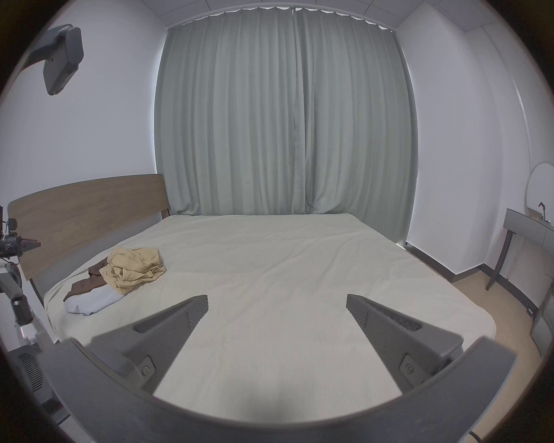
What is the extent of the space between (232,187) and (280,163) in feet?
1.694

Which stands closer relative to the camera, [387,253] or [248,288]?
[248,288]

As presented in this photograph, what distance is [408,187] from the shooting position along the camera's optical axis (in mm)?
1276

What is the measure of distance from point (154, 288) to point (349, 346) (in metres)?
0.672

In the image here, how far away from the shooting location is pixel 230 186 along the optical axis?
1431mm

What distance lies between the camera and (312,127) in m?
1.212

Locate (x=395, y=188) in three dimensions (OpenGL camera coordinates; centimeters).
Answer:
(125.1, 35.0, -130.0)

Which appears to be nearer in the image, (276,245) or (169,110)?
(276,245)

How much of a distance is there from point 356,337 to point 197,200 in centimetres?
166.2

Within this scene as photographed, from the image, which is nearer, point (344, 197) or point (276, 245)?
point (276, 245)

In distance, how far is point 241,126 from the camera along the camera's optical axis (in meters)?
1.226

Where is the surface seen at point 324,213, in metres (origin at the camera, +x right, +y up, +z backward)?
(0.470, 0.084, -1.436)

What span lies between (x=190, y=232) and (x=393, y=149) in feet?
6.554

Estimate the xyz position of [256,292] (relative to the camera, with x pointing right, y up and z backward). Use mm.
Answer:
(-68, -237, -476)

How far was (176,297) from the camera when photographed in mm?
429

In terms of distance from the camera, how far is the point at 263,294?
1.526ft

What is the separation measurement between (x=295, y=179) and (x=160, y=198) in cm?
139.1

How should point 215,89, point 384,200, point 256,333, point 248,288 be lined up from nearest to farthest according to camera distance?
point 256,333
point 248,288
point 215,89
point 384,200

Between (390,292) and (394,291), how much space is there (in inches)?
0.78

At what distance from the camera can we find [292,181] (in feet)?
4.590

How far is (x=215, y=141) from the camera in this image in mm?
1251

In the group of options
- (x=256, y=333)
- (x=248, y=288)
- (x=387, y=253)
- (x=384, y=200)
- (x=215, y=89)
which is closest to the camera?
(x=256, y=333)

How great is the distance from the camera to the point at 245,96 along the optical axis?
1.131m
